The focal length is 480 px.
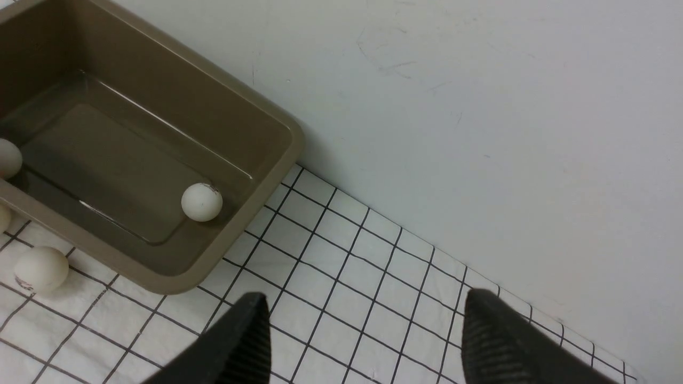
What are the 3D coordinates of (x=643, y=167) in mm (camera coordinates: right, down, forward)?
(249, -29, 416)

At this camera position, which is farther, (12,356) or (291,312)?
(291,312)

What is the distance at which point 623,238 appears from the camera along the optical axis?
47.9cm

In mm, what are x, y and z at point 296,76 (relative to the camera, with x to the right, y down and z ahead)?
(-57, -128, 500)

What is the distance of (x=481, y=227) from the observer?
0.547m

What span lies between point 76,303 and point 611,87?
484 millimetres

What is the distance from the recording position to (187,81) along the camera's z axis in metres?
0.521

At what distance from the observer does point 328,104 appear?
510 millimetres

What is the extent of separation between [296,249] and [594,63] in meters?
0.335

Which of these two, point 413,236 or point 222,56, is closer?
point 222,56

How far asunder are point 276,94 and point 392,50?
152 mm

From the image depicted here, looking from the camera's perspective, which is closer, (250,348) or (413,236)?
(250,348)

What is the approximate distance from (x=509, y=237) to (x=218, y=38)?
38.1 cm

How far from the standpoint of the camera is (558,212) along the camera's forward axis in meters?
0.487

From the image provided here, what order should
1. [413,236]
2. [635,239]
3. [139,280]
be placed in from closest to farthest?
[139,280] < [635,239] < [413,236]

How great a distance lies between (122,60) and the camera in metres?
0.540

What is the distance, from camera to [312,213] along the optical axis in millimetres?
566

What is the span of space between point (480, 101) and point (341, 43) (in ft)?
0.452

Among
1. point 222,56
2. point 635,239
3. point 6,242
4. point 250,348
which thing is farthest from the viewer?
point 222,56

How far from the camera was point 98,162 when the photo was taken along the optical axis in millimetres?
506

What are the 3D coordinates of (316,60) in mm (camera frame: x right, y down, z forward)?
(-35, -138, 475)

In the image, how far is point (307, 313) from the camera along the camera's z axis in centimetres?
50.0

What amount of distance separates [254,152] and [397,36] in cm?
21.3
